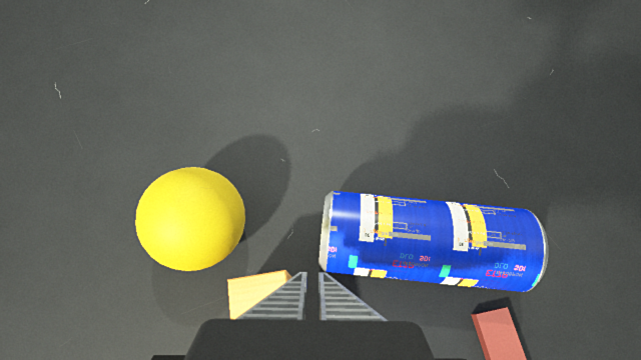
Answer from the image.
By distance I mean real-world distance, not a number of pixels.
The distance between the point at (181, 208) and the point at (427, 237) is 14 cm.
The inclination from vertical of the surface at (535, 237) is 84 deg.
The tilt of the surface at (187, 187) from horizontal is 22 deg.
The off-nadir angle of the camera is 20 deg.
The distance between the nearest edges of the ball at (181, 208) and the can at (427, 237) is 5 cm.
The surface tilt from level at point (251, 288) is 0 deg.
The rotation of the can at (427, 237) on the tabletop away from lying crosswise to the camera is 6 deg.
